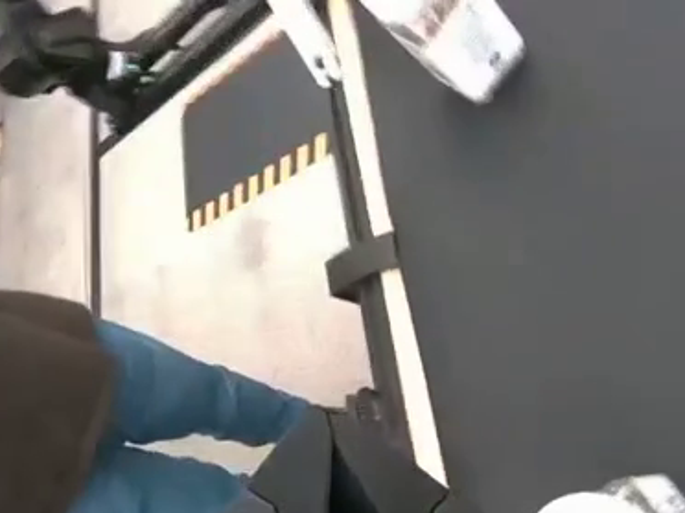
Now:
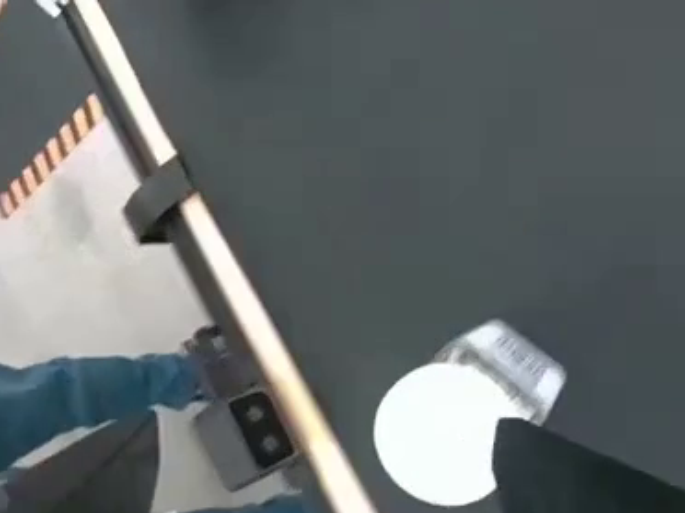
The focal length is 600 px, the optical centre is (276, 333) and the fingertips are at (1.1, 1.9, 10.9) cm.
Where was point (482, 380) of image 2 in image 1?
out of view
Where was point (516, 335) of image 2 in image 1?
[682, 499]
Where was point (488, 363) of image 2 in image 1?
[655, 511]
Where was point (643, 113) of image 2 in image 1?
out of view
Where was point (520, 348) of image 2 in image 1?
out of view
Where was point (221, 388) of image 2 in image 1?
[370, 446]
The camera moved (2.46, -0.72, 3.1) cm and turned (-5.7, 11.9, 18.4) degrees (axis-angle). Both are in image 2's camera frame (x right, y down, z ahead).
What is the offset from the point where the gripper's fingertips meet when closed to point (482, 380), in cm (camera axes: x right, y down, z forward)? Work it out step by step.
Match in image 1: out of view, so can't triangulate
Estimated depth ≈ 18.9 cm
Right of the camera = (x - centre x) × depth / focal length = (482 - 276) × 18.9 / 600 = 6.5 cm
Down from the camera = (y - centre y) × depth / focal length = (380 - 333) × 18.9 / 600 = 1.5 cm
Offset = (right, down, depth) - fingertips = (6.5, 1.5, 18.9) - (1.1, 1.9, 10.9) = (5.4, -0.4, 8.0) cm
Would the fingertips close on that exact spot? no
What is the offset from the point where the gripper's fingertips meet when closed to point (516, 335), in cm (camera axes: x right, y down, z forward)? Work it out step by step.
Match in image 1: (682, 499)
Lens distortion: small, but the point shifts too little to triangulate reliably
Estimated depth ≈ 26.5 cm
Right of the camera = (x - centre x) × depth / focal length = (516 - 276) × 26.5 / 600 = 10.6 cm
Down from the camera = (y - centre y) × depth / focal length = (335 - 333) × 26.5 / 600 = 0.1 cm
Offset = (right, down, depth) - fingertips = (10.6, 0.1, 26.5) - (1.1, 1.9, 10.9) = (9.5, -1.8, 15.6) cm
Would the fingertips close on that exact spot? no
